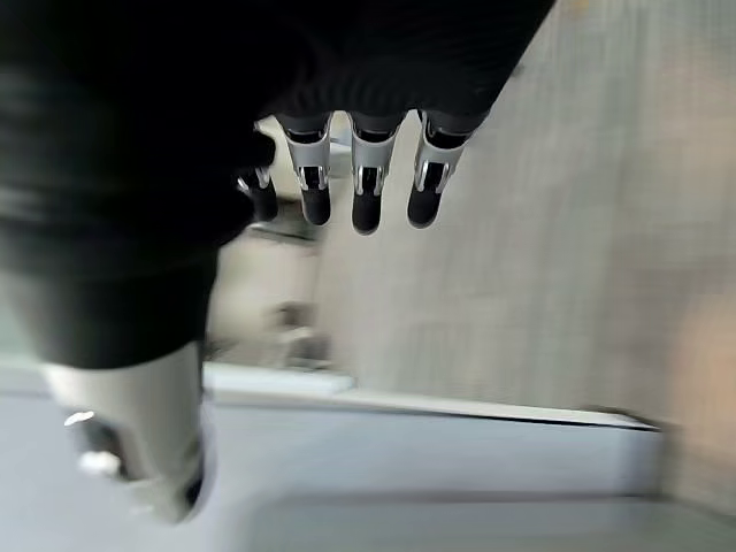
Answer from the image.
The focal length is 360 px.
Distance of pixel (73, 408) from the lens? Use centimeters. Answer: Its depth is about 6.9 cm.
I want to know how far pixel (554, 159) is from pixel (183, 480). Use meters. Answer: 1.194 m or so.
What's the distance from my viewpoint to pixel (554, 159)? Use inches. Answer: Pixel (554, 159) sits about 40.3 in away.
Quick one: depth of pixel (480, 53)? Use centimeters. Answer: I'd estimate 6.8 cm.
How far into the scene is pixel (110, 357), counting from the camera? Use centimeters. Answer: About 6.1 cm from the camera.
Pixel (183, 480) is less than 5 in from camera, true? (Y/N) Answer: Y
